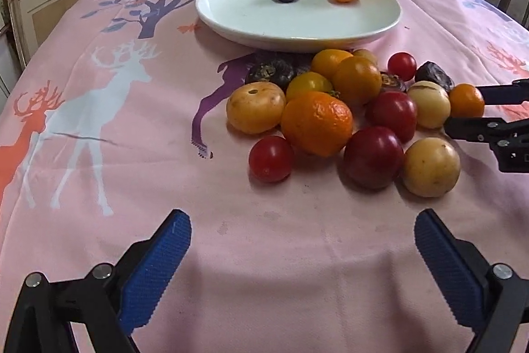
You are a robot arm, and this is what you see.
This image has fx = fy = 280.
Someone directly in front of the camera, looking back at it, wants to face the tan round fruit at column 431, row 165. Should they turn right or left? left
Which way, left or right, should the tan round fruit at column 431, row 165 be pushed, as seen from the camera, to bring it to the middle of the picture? left
